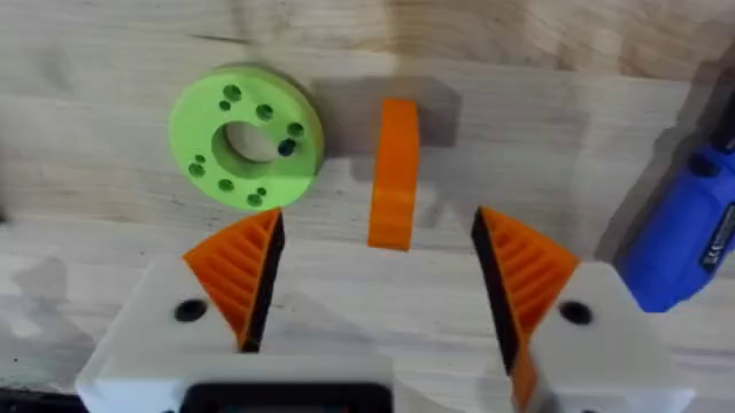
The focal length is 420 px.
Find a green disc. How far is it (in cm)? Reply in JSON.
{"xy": [241, 93], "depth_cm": 22.7}
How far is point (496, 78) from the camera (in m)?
0.235
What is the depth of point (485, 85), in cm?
23.7
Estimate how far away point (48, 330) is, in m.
0.382
